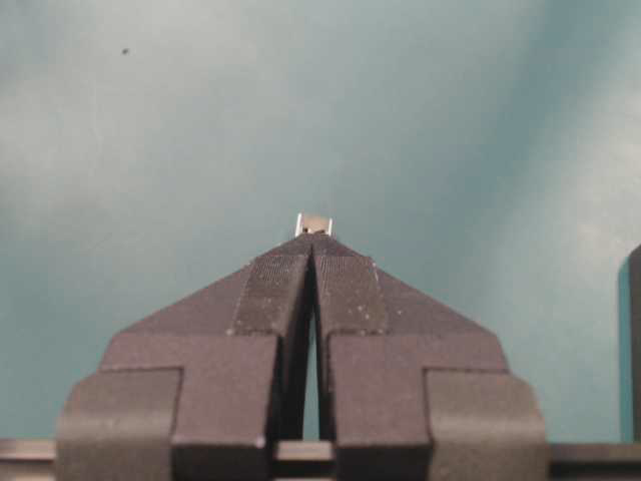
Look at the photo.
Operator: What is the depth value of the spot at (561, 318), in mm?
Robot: Roughly 224 millimeters from the viewpoint.
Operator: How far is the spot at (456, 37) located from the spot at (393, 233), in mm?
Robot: Around 118 millimeters.
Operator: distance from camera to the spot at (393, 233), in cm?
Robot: 23.3 centimeters from the camera.
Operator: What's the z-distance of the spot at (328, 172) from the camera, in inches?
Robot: It's roughly 9.7 inches from the lens.
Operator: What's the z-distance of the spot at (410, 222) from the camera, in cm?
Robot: About 23.7 centimeters from the camera.
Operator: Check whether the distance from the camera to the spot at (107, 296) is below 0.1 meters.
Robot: no
